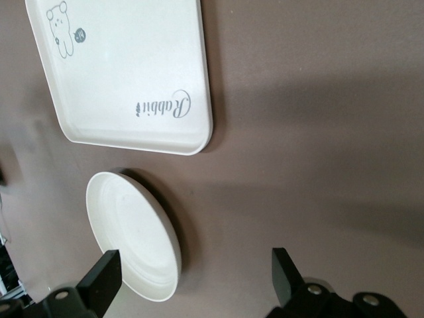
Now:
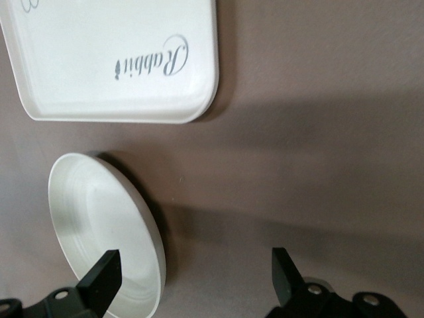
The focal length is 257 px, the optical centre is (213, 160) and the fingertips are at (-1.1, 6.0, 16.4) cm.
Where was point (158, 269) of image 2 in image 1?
[175, 260]
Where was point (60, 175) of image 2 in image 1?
[95, 187]
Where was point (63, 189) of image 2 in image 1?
[98, 198]
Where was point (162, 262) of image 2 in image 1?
[178, 254]
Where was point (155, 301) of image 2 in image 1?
[173, 285]
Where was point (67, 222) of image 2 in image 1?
[102, 223]
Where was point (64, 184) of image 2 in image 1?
[98, 194]
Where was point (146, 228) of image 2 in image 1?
[164, 229]
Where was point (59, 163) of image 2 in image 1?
[94, 179]
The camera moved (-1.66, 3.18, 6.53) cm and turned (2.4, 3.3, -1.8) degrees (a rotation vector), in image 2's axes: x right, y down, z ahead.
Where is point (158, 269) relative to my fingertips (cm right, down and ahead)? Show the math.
In image 1: (175, 260)
Lens distortion: small
Without the rotation = (175, 260) rotated by (-2.4, -3.3, 1.8) degrees = (156, 272)
Parallax in y = 272 − 269 = 3 px, too small to triangulate
Depth ≈ 22.6 cm
Right of the camera = (x − centre x) × depth ÷ focal length = (158 − 213) × 22.6 ÷ 257 = -4.8 cm
Down from the camera = (y − centre y) × depth ÷ focal length = (269 − 160) × 22.6 ÷ 257 = 9.6 cm
Offset = (right, down, depth) − fingertips = (-4.8, 9.6, 22.6) − (-1.1, 6.0, 16.4) = (-3.7, 3.6, 6.2) cm
Between the fingers? no
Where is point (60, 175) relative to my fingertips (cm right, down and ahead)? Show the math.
In image 1: (95, 187)
Lens distortion: small
Without the rotation = (95, 187) rotated by (-2.4, -3.3, 1.8) degrees = (75, 195)
Parallax in y = 195 − 175 = 20 px
Pixels from centre = 195 − 160 = 35 px
Depth = (focal length × move down − pixels from centre × move ahead) ÷ parallax = (257 × 3.18 − 35 × 6.53) ÷ 20 = (817.26 − 228.55) ÷ 20 = 588.71 ÷ 20 = 29.4 cm
Right of the camera ≈ -17.7 cm
Down from the camera ≈ 1.8 cm
Offset = (right, down, depth) − fingertips = (-17.7, 1.8, 29.4) − (-1.1, 6.0, 16.4) = (-16.6, -4.2, 13.0) cm
Between the fingers? no
